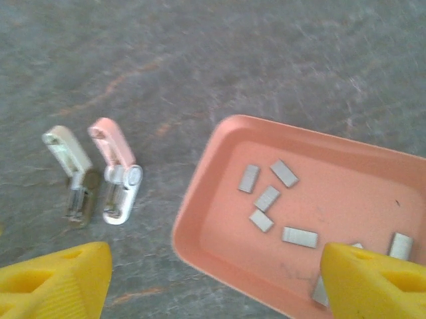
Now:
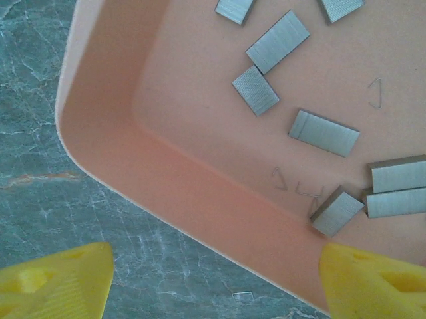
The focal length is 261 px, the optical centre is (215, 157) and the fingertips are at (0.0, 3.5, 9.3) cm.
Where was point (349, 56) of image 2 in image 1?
[301, 200]
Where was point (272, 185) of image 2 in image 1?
[282, 275]
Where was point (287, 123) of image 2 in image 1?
[280, 234]
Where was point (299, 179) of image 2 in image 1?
[296, 268]
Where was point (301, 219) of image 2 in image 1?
[306, 298]
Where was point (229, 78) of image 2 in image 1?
[247, 216]
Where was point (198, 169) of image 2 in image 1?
[237, 269]
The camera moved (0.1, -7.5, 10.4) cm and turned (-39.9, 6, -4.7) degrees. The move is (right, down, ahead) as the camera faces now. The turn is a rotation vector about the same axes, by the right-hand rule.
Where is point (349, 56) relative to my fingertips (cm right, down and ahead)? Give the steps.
Same point in image 1: (301, 200)
Lens distortion: small
Without the rotation = (301, 200) rotated by (39.9, -6, 4.7) degrees = (284, 12)
Disparity in x = 284 − 349 = -65 px
Pixels from centre = 284 − 215 = 69 px
Depth = (focal length × move right − pixels from centre × move ahead) / disparity = (261 × 0.1 − 69 × 10.4) / (-65) = (26.1 − 717.6) / (-65) = -691.5 / (-65) = 10.6 cm
Right of the camera = (x − centre x) × depth / focal length = (349 − 215) × 10.6 / 261 = 5.4 cm
Down from the camera = (y − centre y) × depth / focal length = (56 − 157) × 10.6 / 261 = -4.1 cm
From the fingertips = (right, down, depth) − fingertips = (5.4, -4.1, 10.6) − (0.0, 3.5, 9.3) = (5.4, -7.6, 1.3) cm
Between the fingers? no
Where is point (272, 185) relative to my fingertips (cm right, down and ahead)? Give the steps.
Same point in image 1: (282, 275)
Lens distortion: small
Without the rotation = (282, 275) rotated by (39.9, -6, 4.7) degrees = (248, 88)
Disparity in y = 88 − 185 = -97 px
Pixels from centre = 88 − 157 = -69 px
Depth = (focal length × move down − pixels from centre × move ahead) / disparity = (261 × (-7.5) − (-69) × 10.4) / (-97) = (-1957.5 − (-717.6)) / (-97) = -1239.9 / (-97) = 12.8 cm
Right of the camera = (x − centre x) × depth / focal length = (272 − 215) × 12.8 / 261 = 2.8 cm
Down from the camera = (y − centre y) × depth / focal length = (185 − 157) × 12.8 / 261 = 1.4 cm
From the fingertips = (right, down, depth) − fingertips = (2.8, 1.4, 12.8) − (0.0, 3.5, 9.3) = (2.8, -2.1, 3.5) cm
Between the fingers? no
